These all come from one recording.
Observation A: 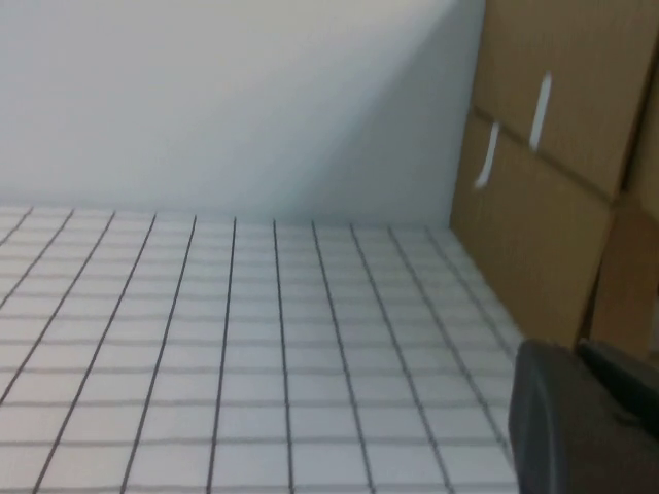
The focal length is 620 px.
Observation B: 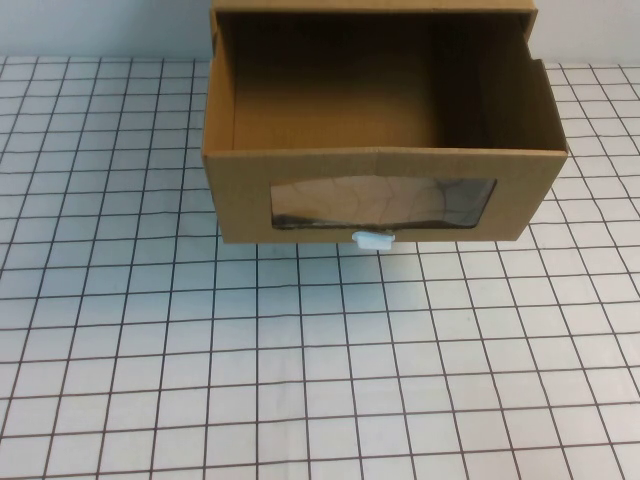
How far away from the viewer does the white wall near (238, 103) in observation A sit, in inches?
As far as I can tell, the white wall near (238, 103) in observation A is 28.7 inches from the camera.

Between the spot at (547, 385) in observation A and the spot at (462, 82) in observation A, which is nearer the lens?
Of the spot at (547, 385) in observation A and the spot at (462, 82) in observation A, the one nearer the lens is the spot at (547, 385) in observation A.

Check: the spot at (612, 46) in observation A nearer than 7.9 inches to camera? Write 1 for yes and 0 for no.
0

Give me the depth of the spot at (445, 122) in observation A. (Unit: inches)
The spot at (445, 122) in observation A appears at a camera distance of 29.4 inches.

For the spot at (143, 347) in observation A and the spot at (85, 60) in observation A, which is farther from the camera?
Seen from the camera, of the spot at (143, 347) in observation A and the spot at (85, 60) in observation A the further one is the spot at (85, 60) in observation A.

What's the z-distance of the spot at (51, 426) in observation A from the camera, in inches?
The spot at (51, 426) in observation A is at a depth of 16.1 inches.

